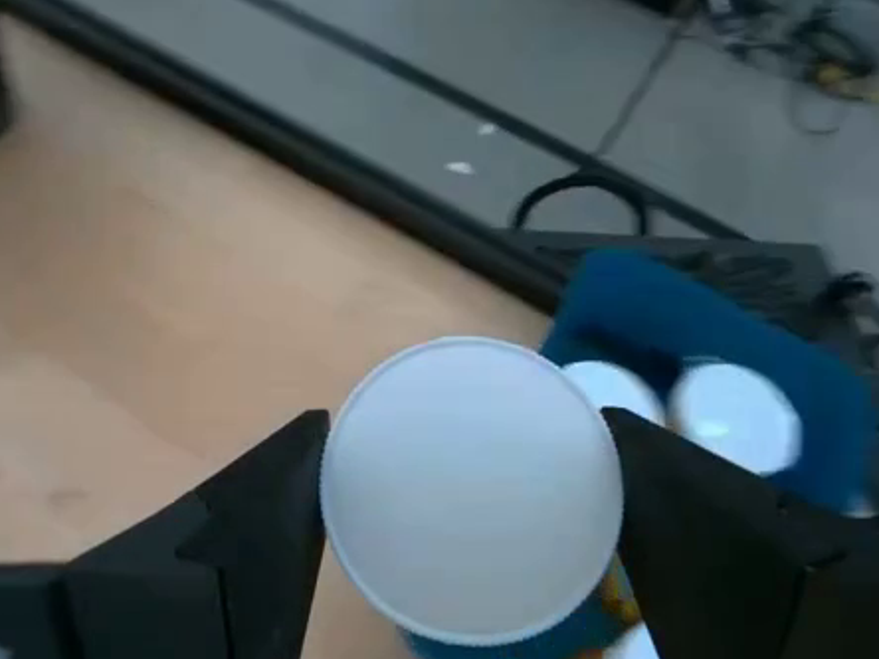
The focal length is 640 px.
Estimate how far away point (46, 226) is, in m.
0.317
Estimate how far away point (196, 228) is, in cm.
33.0
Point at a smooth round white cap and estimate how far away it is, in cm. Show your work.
Position in the image: (474, 483)
Edge pixels: (361, 382), (581, 602)
Apparent span = √((581 − 361)² + (602 − 382)²) = 311 px
Real span ≈ 4.4 cm
Depth = focal length × real span / apparent span = 640 × 4.4 / 311 = 9.1 cm
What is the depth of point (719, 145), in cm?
176.7
